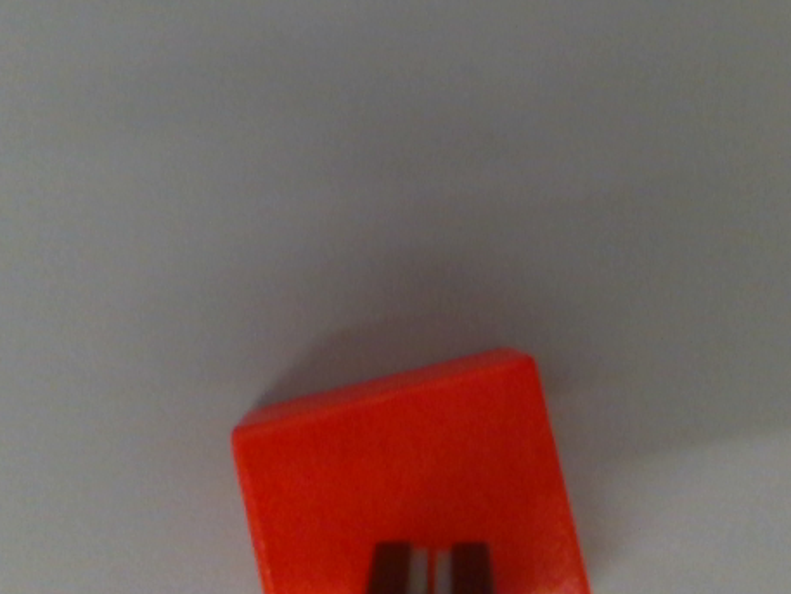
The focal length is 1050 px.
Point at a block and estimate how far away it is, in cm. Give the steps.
Location: (411, 494)
Endpoints: (252, 550), (564, 482)
Span in the image = sqrt((564 - 252)^2 + (550 - 482)^2) = 319 px
Real span: about 4.4 cm
Distance = focal length * real span / span in the image = 1050 * 4.4 / 319 = 14.5 cm
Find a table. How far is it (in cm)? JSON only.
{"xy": [428, 52], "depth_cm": 17.0}
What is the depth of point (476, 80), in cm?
17.0
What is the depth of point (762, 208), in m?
0.174
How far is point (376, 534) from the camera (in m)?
0.145
